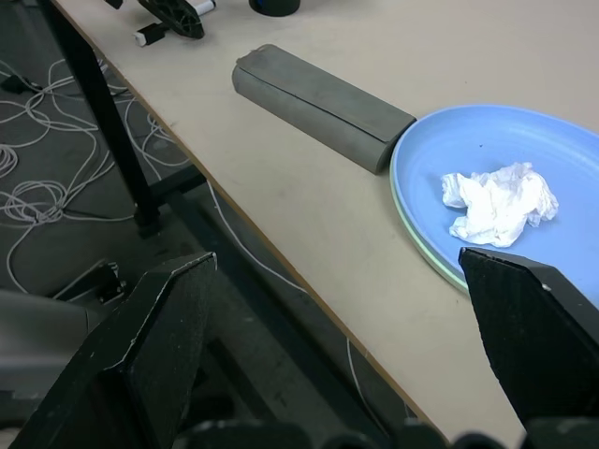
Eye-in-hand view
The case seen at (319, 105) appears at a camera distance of 28.1cm.
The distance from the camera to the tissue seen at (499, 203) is 22.8cm.
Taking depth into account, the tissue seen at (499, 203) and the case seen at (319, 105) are 14.4cm apart.
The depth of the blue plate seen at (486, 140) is 28.6cm.
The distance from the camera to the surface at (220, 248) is 93.1cm.
